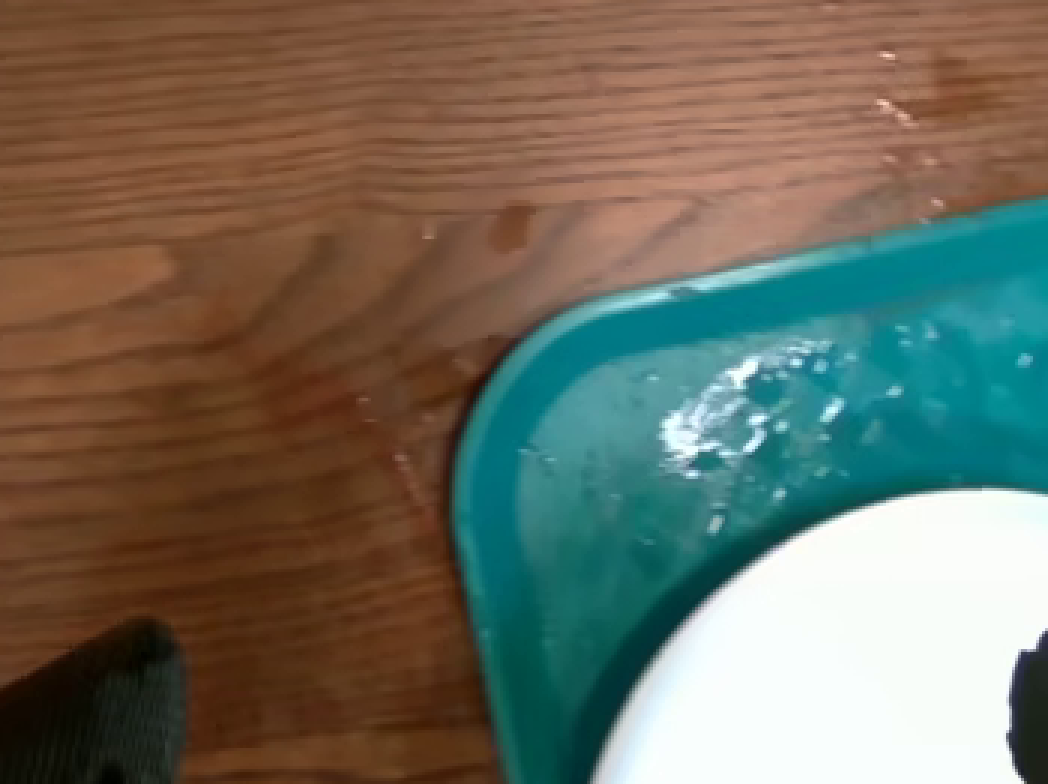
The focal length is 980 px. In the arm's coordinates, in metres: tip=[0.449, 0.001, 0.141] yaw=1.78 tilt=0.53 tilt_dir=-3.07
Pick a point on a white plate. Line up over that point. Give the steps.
White plate: pixel (899, 656)
Spot straight below the gripper: (549, 508)
Gap right in the image ≈ 0.086 m
Gap up in the image ≈ -0.036 m
Image right, in the arm's axes = (cos(yaw), sin(yaw)) = (cos(1.78), sin(1.78)) = (-0.208, 0.978)
Image up, in the arm's axes = (-sin(yaw), cos(yaw)) = (-0.978, -0.208)
Move = gap right × image right + gap up × image up = 0.086 × (-0.208, 0.978) + (-0.036) × (-0.978, -0.208) = (0.017, 0.092) m
Goal = tip + move = (0.449, 0.001) + (0.017, 0.092) = (0.466, 0.093) m
Distance to move = √(0.017² + 0.092²) = 0.094 m
Lined up before moving (within 0.02 m)? 0.094 ≥ 0.02, so no
